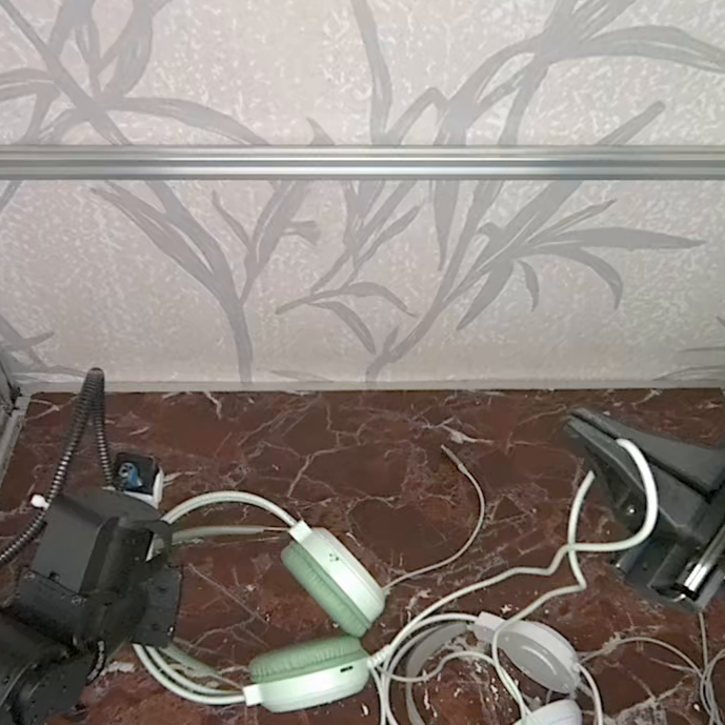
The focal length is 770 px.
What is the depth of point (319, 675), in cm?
63.3
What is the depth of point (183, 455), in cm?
115.8
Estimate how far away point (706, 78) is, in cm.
91.1
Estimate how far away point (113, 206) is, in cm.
102.8
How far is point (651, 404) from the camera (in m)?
1.224
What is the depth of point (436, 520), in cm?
107.6
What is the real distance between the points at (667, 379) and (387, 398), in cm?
47.3
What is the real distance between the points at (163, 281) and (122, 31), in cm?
33.7
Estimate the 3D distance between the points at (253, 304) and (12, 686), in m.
0.815
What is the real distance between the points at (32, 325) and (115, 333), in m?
0.121
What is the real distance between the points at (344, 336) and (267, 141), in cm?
33.5
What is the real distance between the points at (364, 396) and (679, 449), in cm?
87.3
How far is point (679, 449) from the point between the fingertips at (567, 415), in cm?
5.7
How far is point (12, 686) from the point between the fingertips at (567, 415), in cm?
33.3
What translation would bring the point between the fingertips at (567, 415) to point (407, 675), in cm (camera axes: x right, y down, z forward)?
-4.4, 26.9, 47.0
